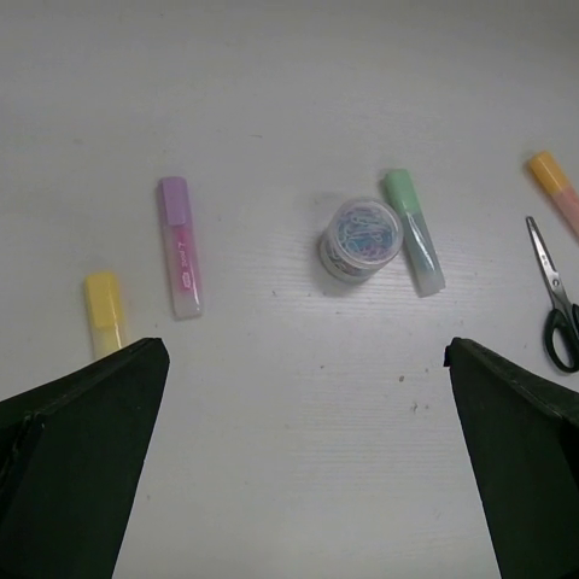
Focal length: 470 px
> Turn the photo upside down with a half-turn. Is the purple highlighter at pixel (173, 189) then to the left or right of the green highlighter at pixel (401, 193)?
right
> If the green highlighter at pixel (401, 193) shifted slightly left in the frame, would the horizontal distance between the green highlighter at pixel (401, 193) and the purple highlighter at pixel (173, 189) shrink?
yes
> Scanning the photo bottom row first and moving up, which gets encountered later, the purple highlighter at pixel (173, 189) or the yellow highlighter at pixel (103, 292)?
the purple highlighter
> If the arm jogs its gripper a bit to the right in the camera image, does that move it away from or toward the yellow highlighter at pixel (103, 292)?
away from
